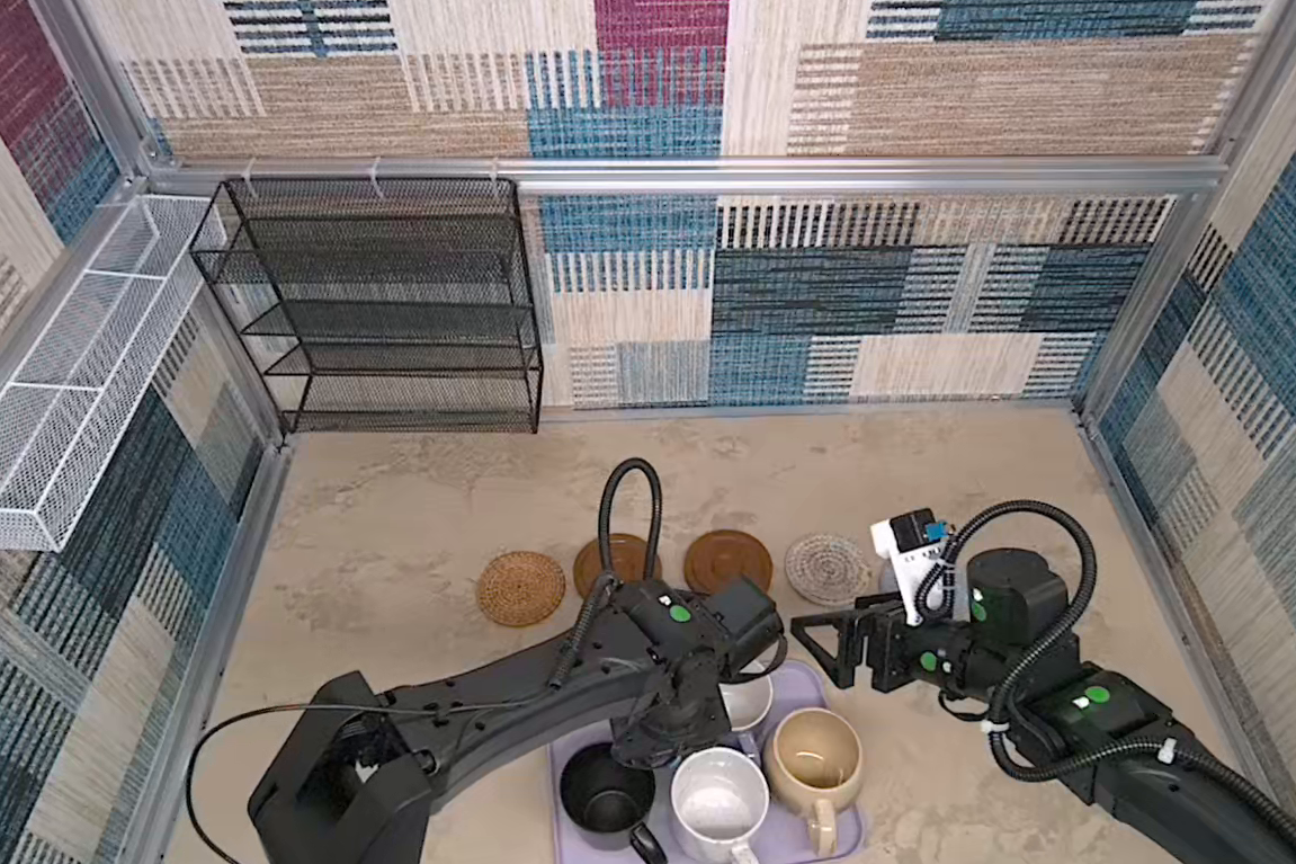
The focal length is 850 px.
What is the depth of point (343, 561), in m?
1.07
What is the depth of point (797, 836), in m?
0.84
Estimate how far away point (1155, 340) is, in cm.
111.4
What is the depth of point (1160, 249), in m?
1.05
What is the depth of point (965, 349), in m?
1.20
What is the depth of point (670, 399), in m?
1.25
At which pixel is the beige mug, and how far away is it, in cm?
(814, 755), 89.3 cm
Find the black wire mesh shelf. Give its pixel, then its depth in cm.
(355, 299), 111.1 cm
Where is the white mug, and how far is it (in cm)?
(720, 796), 86.6 cm
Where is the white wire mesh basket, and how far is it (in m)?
(43, 442), 0.738 m
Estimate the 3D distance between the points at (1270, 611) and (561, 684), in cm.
82.7
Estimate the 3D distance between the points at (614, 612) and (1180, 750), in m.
0.37
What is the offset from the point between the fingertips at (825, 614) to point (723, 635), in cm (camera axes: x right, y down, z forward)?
-10.8, -0.4, -14.7
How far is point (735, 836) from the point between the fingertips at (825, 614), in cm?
21.6
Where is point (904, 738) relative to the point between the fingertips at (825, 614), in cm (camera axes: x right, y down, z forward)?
11.0, 15.1, 12.3
